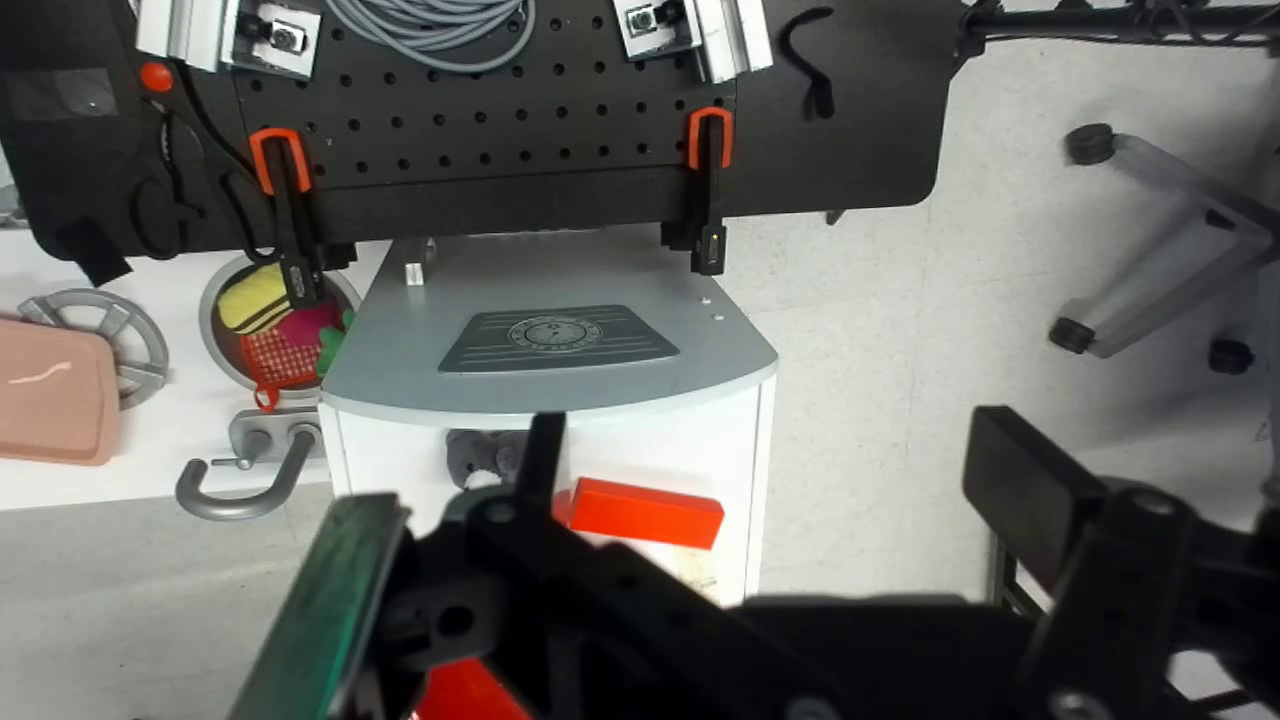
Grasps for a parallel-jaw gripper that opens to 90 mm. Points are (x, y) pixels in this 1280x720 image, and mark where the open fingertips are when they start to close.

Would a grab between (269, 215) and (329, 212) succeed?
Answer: Yes

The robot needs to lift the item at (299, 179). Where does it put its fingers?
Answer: [[269, 215], [329, 212]]

